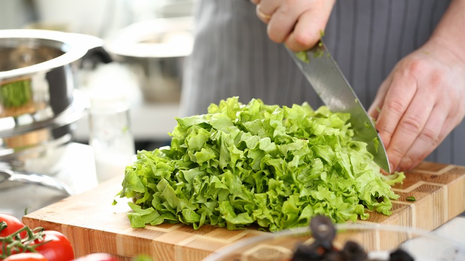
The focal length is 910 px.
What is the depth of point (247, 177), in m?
0.903
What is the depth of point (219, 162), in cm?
90.6
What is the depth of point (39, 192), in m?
0.969
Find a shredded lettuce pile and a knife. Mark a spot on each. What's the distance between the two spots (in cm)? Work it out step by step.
Shredded lettuce pile: pixel (258, 171), depth ≈ 89.9 cm
Knife: pixel (340, 98), depth ≈ 102.6 cm
Gap in the image plane ≈ 12.3 cm
Depth gap = 102.6 − 89.9 = 12.7 cm
Total distance = √(gap in the image plane² + depth gap²) = √(12.3² + 12.7²) = 17.7 cm
